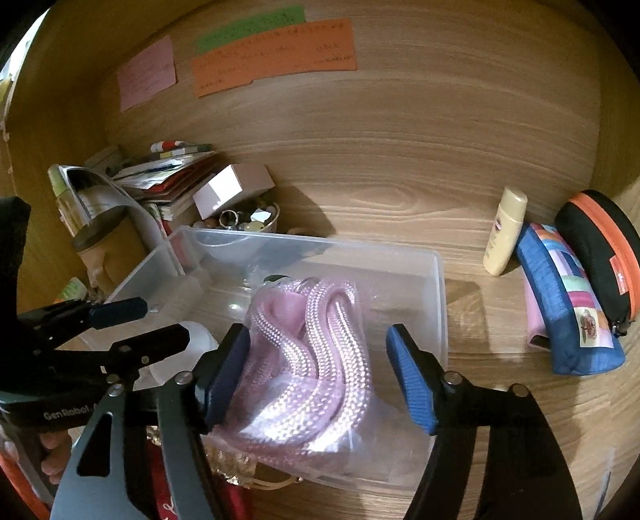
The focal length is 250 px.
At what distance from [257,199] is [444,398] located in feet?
0.914

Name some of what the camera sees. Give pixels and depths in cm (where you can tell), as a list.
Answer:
- bagged pink rope (317,353)
- clear plastic bin (440,289)
- cream bottle (504,232): 20.8 cm

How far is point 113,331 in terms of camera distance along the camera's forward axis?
0.516 feet

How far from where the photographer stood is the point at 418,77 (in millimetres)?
187

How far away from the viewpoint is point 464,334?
0.193 m

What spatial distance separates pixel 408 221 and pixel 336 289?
20.0cm

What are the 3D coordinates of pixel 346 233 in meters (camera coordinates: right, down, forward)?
(0.035, -0.034, 0.324)

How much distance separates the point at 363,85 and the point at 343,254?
0.177 m

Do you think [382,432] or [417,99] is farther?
[417,99]

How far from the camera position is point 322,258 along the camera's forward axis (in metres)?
0.209

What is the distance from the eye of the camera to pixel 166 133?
29.0 cm

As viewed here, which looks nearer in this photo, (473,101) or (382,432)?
(382,432)

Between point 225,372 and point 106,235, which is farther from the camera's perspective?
point 106,235

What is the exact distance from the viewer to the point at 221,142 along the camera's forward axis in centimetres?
28.6

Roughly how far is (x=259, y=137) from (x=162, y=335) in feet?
0.813

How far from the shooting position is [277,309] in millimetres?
126

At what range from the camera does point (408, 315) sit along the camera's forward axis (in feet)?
0.711

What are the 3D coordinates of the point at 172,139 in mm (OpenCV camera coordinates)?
(-219, -182, 294)
